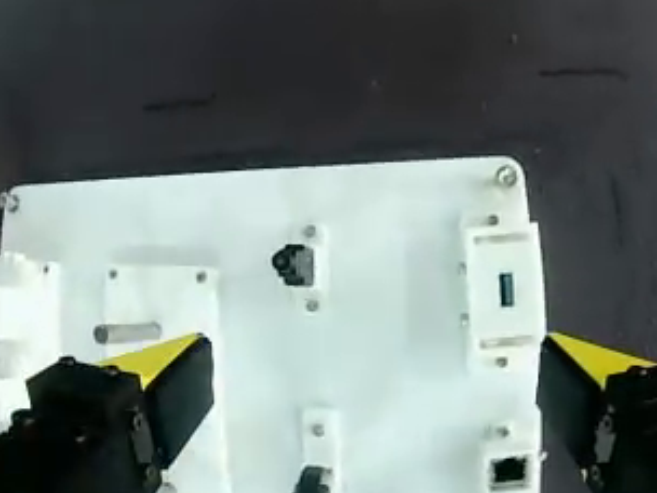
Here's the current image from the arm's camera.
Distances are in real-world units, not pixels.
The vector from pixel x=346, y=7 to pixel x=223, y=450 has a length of 22.9 cm.
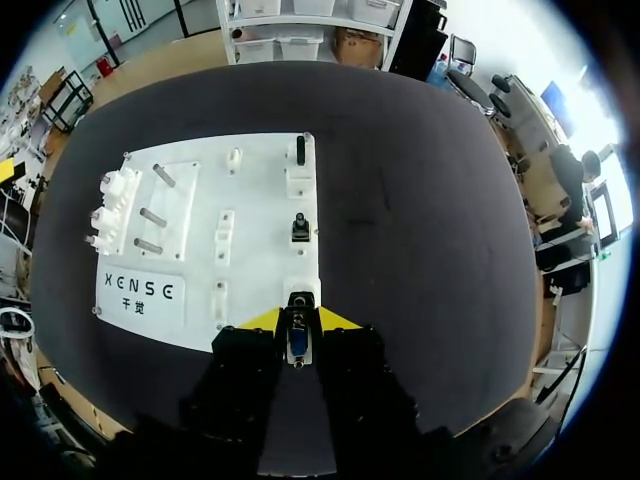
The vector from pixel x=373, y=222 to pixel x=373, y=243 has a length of 2.4 cm.
